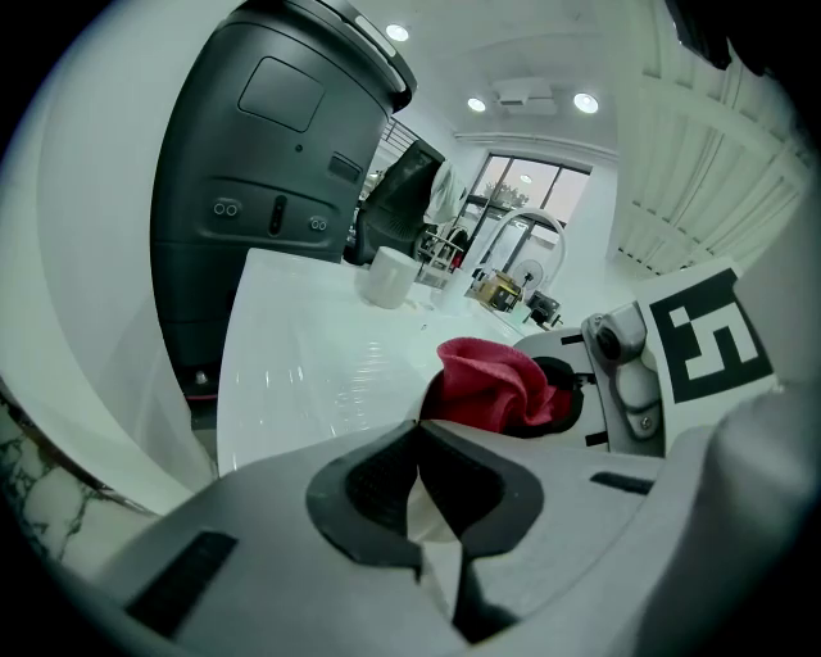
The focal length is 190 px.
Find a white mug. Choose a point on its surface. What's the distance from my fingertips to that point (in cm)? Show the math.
Where the fingertips would meet: pixel (425, 415), depth ≈ 11.0 cm
White mug: pixel (391, 275), depth ≈ 32.4 cm
Forward = object depth - fingertip depth = 32.4 - 11.0 = 21.4 cm
Right of the fingertips ≈ -4.2 cm
Down from the fingertips ≈ -14.1 cm
Distance = √(forward² + right² + down²) = √(21.4² + (-4.2)² + (-14.1)²) = 26.0 cm
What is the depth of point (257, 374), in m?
0.124
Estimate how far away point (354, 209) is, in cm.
54.5
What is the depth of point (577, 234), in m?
3.274
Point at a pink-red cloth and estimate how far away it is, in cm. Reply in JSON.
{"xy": [522, 401], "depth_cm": 10.7}
